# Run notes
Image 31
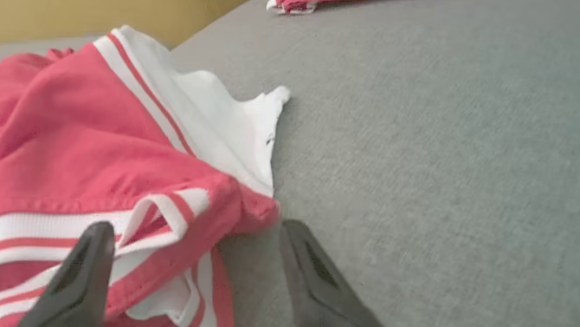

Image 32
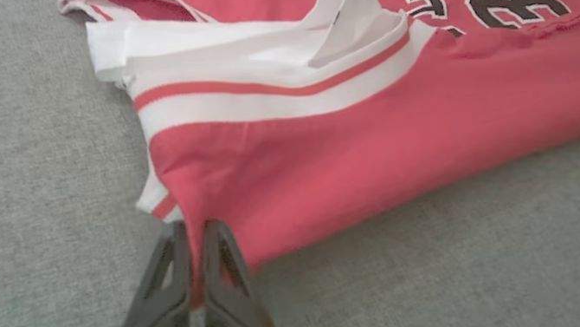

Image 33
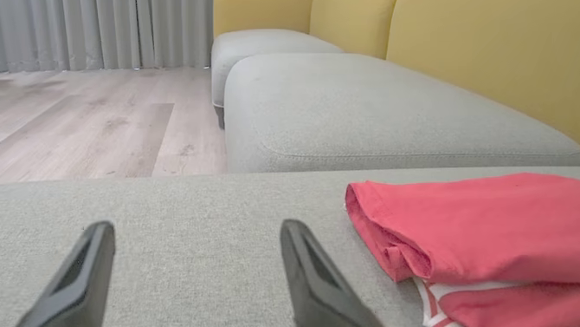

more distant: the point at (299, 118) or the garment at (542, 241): The point at (299, 118)
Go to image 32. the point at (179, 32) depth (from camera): 0.165 meters
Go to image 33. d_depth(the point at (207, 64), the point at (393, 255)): 3.358 meters
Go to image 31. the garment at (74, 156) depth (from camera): 0.146 meters
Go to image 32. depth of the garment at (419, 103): 0.178 meters
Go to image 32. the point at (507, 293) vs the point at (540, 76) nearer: The point at (507, 293)
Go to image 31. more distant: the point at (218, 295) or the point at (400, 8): The point at (400, 8)
